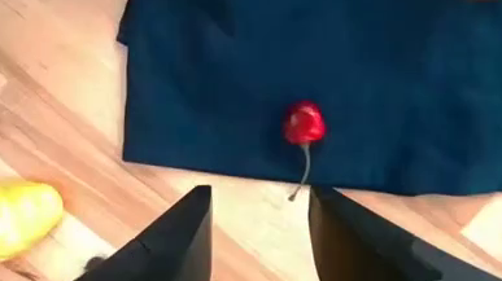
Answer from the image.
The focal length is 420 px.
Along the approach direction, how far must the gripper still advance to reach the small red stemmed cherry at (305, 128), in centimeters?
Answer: approximately 10.5 cm
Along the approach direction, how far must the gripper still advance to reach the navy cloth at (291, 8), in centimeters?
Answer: approximately 12.4 cm
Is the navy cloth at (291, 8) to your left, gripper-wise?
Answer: no
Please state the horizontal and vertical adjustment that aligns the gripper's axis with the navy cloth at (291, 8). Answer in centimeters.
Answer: right 2.2 cm, up 3.9 cm
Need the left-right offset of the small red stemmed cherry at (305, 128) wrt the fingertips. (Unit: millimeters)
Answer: right 29 mm
